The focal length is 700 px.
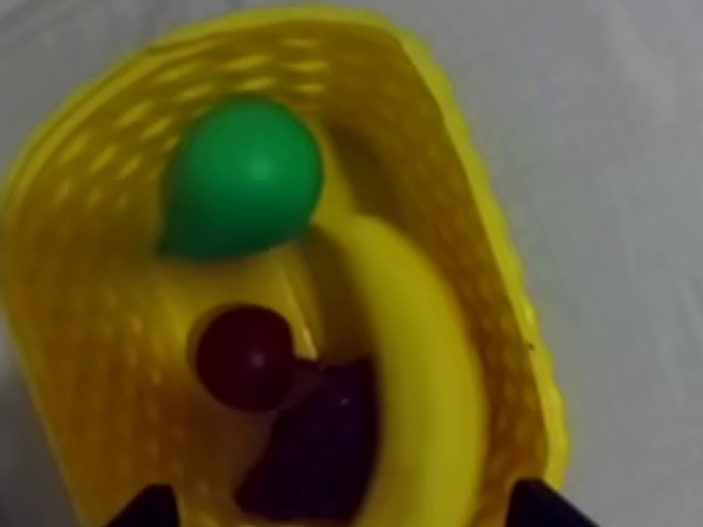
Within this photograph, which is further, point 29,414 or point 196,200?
point 29,414

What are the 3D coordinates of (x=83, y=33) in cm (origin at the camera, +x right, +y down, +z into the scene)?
(-15.8, -13.8, 37.6)

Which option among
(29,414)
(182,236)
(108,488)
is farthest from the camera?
(29,414)

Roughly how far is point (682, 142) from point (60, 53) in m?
0.355

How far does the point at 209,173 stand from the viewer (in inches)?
10.92

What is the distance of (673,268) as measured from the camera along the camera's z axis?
33.4 centimetres

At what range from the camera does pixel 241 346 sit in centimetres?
32.0

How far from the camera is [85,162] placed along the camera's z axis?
10.73 inches

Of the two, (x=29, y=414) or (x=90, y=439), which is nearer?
(x=90, y=439)

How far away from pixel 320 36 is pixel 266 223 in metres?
0.081

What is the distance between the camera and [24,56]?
0.381 m

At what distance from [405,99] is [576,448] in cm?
20.4

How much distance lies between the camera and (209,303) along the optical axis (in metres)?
0.338

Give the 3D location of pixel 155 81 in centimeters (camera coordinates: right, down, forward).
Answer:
(-7.6, -7.2, 25.9)

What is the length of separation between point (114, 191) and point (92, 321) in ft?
0.191

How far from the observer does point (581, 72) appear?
1.104 feet

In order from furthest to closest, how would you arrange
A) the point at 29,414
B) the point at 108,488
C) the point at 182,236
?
the point at 29,414 > the point at 182,236 > the point at 108,488

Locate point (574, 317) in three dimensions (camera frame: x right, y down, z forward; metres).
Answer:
(0.114, 0.027, 0.343)

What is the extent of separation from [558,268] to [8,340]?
32.0 centimetres

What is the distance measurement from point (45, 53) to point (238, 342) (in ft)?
0.721

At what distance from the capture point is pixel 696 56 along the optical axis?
1.071 feet

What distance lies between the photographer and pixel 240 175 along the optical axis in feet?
0.907

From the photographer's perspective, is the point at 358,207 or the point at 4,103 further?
the point at 4,103
